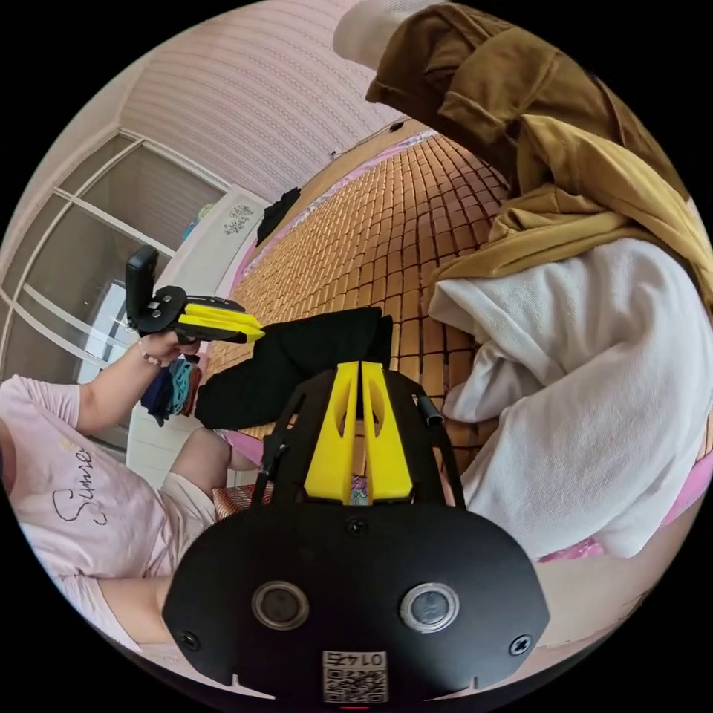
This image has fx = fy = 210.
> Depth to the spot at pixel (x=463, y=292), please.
5.3 inches
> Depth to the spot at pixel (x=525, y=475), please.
3.1 inches
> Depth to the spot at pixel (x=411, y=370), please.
8.7 inches
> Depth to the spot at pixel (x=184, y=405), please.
35.8 inches
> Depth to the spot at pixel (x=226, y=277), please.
60.1 inches
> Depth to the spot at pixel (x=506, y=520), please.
3.2 inches
